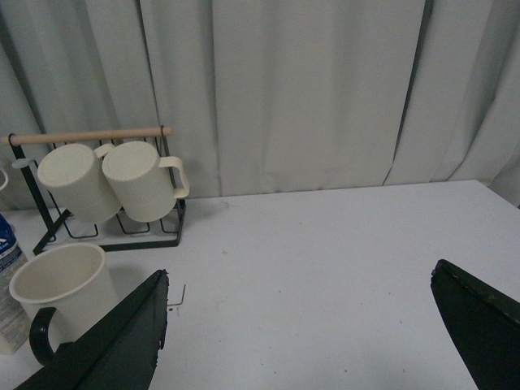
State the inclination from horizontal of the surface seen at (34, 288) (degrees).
88 deg
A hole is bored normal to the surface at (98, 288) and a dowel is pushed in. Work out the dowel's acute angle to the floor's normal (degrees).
88 deg
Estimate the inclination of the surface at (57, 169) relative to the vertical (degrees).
62 deg
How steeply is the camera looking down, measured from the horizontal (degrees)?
30 deg
